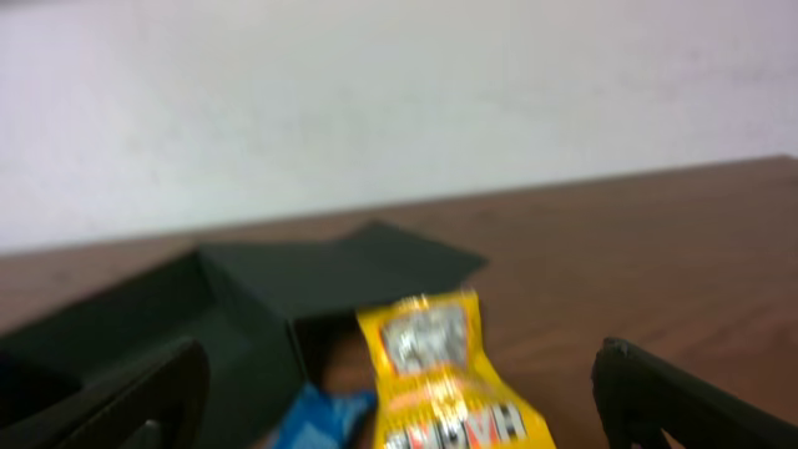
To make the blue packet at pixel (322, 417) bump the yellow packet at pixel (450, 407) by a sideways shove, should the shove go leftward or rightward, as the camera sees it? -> rightward
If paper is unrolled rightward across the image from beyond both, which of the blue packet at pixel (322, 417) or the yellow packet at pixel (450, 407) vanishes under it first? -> the blue packet
